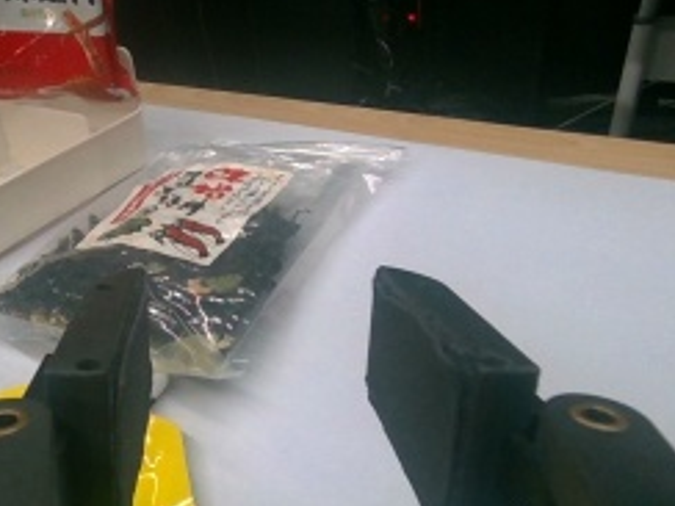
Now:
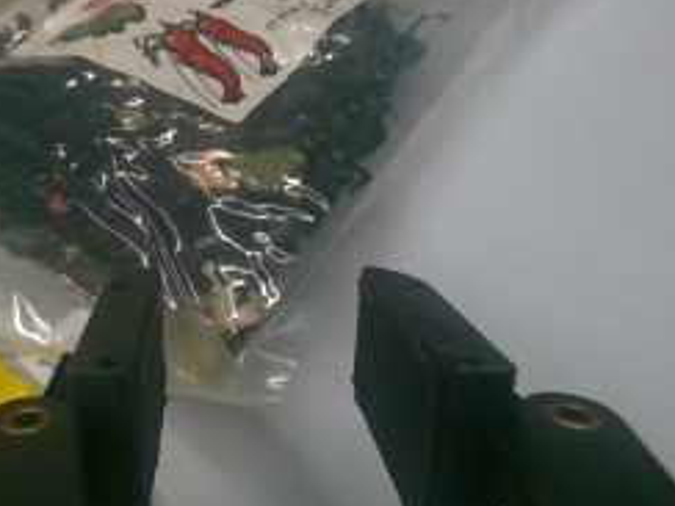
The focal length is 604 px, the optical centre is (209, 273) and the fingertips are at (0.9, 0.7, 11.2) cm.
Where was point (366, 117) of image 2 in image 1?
[270, 258]
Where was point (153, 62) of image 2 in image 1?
[160, 243]
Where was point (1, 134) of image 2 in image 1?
[84, 283]
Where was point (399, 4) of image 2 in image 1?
[284, 206]
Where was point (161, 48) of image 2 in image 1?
[164, 236]
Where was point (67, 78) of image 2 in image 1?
[116, 254]
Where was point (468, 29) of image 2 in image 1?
[321, 215]
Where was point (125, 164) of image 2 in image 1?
[154, 289]
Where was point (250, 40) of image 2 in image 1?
[208, 228]
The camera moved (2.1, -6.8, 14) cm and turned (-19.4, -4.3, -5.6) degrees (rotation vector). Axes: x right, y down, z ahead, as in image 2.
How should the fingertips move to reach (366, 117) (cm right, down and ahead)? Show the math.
In image 1: (270, 258)
Lens distortion: small
Corrected for the turn = (270, 258) rotated by (19.4, 4.3, 5.6) degrees = (334, 51)
Shift in y = 51 - 117 = -66 px
Pixels from centre = 51 - 273 = -222 px
Depth = (focal length × move down - pixels from centre × move ahead) / shift = (604 × (-6.8) - (-222) × 14) / (-66) = (-4107.2 - (-3108)) / (-66) = -999.2 / (-66) = 15.1 cm
Right of the camera = (x - centre x) × depth / focal length = (366 - 209) × 15.1 / 604 = 3.9 cm
Down from the camera = (y - centre y) × depth / focal length = (117 - 273) × 15.1 / 604 = -3.9 cm
From the fingertips = (right, down, depth) - fingertips = (3.9, -3.9, 15.1) - (0.9, 0.7, 11.2) = (3.0, -4.6, 3.9) cm
Between the fingers? no
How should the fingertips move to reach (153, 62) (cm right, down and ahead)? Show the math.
In image 1: (160, 243)
Lens distortion: small
Corrected for the turn = (160, 243) rotated by (19.4, 4.3, 5.6) degrees = (218, 24)
Shift in x = 218 - 153 = 65 px
Pixels from centre = 218 - 209 = 9 px
Depth = (focal length × move right - pixels from centre × move ahead) / shift = (604 × 2.1 - 9 × 14) / 65 = (1268.4 - 126) / 65 = 1142.4 / 65 = 17.6 cm
Right of the camera = (x - centre x) × depth / focal length = (153 - 209) × 17.6 / 604 = -1.6 cm
Down from the camera = (y - centre y) × depth / focal length = (62 - 273) × 17.6 / 604 = -6.1 cm
From the fingertips = (right, down, depth) - fingertips = (-1.6, -6.1, 17.6) - (0.9, 0.7, 11.2) = (-2.5, -6.8, 6.4) cm
Between the fingers? no
